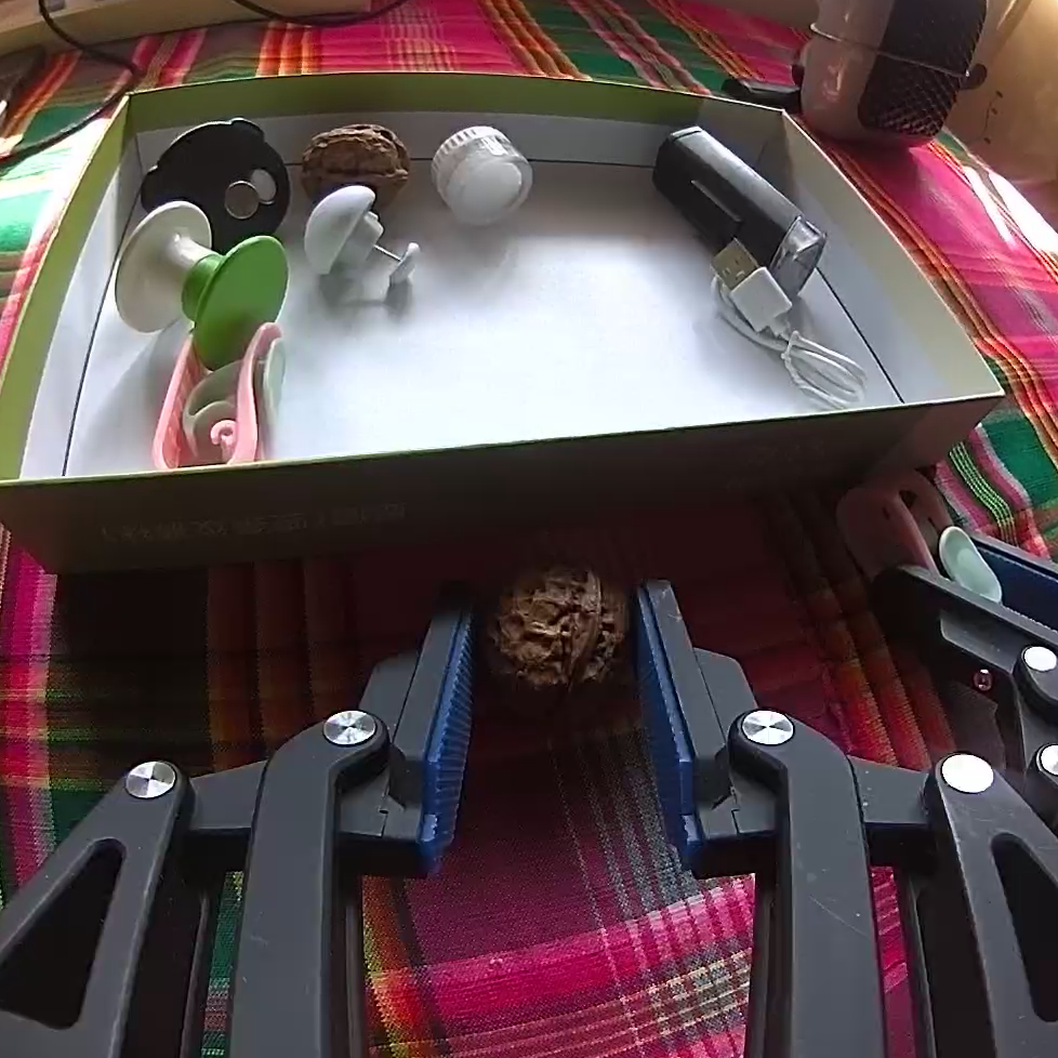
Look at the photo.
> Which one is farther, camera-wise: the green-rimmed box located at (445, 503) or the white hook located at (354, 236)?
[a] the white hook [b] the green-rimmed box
[a] the white hook
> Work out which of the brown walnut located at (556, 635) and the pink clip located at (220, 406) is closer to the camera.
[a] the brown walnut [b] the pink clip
[a] the brown walnut
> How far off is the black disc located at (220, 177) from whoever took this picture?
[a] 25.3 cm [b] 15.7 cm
[b] 15.7 cm
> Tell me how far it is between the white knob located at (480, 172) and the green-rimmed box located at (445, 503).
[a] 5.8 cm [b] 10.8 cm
[b] 10.8 cm
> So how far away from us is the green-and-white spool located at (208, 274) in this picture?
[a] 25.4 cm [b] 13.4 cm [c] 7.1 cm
[b] 13.4 cm
